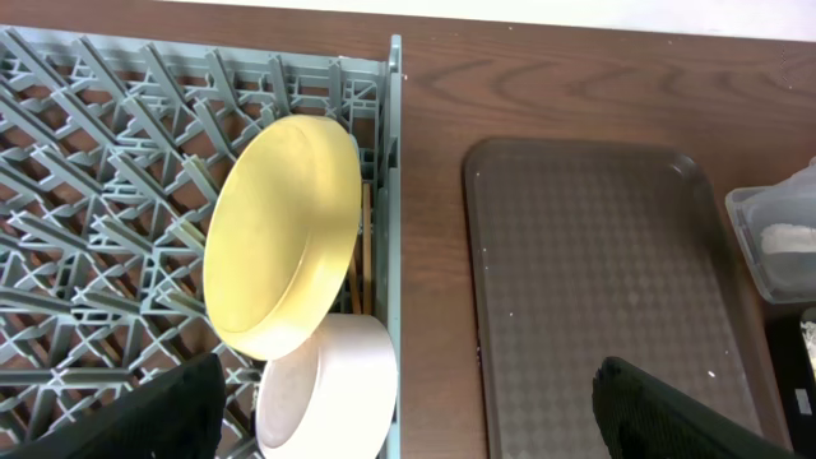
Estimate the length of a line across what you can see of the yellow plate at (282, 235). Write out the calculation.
Real span ≈ 16.4 cm
Edges: (246, 353), (318, 117)
Span in pixels = √((318 - 246)² + (353 - 117)²) = 247 px
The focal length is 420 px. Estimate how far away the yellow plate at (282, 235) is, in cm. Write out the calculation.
Depth = focal length × real span / span in pixels = 420 × 16.4 / 247 = 27.9 cm
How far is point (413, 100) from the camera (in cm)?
47.9
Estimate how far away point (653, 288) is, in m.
0.441
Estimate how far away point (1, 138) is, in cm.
38.7
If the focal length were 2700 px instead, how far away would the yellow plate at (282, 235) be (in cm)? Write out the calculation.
Depth = focal length × real span / span in pixels = 2700 × 16.4 / 247 = 179.3 cm
